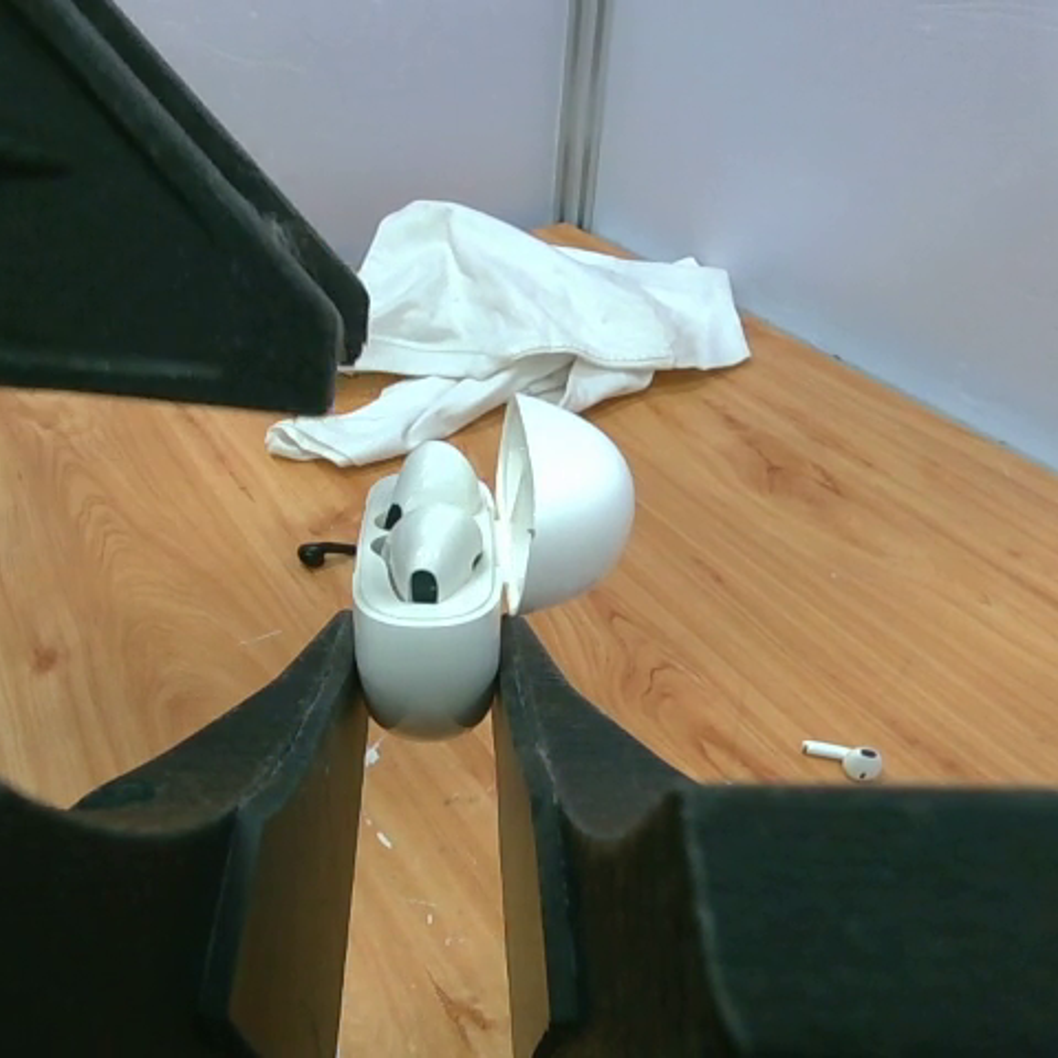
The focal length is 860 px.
The width across the white earbud at 435,541 works out to 13 mm.
The photo places the white charging case at a depth of 108 mm.
